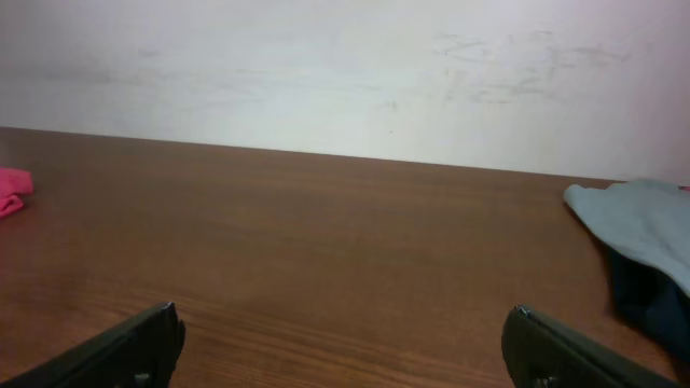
Query: Guess how far point [146, 259] is from the lens.
Result: 15.4 in.
Query: Depth reading at point [22, 136]?
Result: 29.9 in.
Query: Tell me if point [573, 343] is nearer to the camera than 4 in.
Result: Yes.
Query: What distance separates point [392, 340] from point [574, 147]?
Result: 18.0 in.
Query: From the camera, how far is point [418, 212]?
Result: 18.6 in.
Query: How far apart, point to point, are point [114, 343] and point [146, 259]?
Result: 14.6 in.
Query: What depth does the camera see point [574, 147] at?
Result: 21.6 in.
Query: So how far away from us is point [114, 343] in this picture?
Result: 2.7 in.
